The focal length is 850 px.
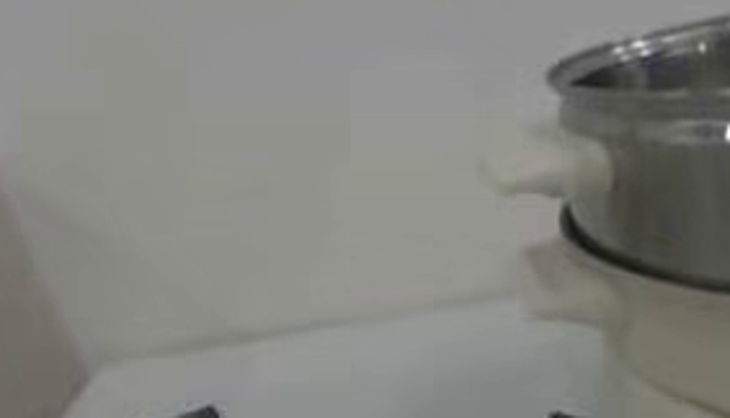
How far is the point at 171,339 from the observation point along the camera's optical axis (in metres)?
0.757

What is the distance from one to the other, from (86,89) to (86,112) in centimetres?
2.0

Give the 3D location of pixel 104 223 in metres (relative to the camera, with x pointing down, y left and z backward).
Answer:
(0.012, 0.227, -0.735)

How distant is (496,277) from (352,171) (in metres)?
0.153

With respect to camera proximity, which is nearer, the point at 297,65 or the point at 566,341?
the point at 566,341

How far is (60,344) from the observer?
766 mm

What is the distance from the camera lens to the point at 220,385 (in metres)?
0.663

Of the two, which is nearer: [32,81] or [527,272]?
[527,272]

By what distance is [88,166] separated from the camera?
2.371 ft

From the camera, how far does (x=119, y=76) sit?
2.304 feet

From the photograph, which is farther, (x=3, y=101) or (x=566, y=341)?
(x=3, y=101)

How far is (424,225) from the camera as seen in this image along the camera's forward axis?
28.41 inches

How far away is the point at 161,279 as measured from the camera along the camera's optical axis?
74.5cm

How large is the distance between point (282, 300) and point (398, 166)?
15.7 centimetres

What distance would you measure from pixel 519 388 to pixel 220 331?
0.965 ft

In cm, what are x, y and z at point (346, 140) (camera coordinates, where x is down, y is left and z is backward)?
(-5.7, 1.6, -70.8)

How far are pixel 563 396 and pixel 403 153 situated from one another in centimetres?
24.7

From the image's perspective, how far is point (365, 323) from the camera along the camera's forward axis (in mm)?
724

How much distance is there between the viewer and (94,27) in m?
0.694

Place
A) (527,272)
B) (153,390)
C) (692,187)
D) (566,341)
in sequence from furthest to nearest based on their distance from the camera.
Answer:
(153,390), (566,341), (527,272), (692,187)

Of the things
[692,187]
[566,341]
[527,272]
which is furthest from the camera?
[566,341]

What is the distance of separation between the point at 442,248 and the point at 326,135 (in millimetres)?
138

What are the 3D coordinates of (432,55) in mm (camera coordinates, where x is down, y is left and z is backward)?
(-123, -54, -687)
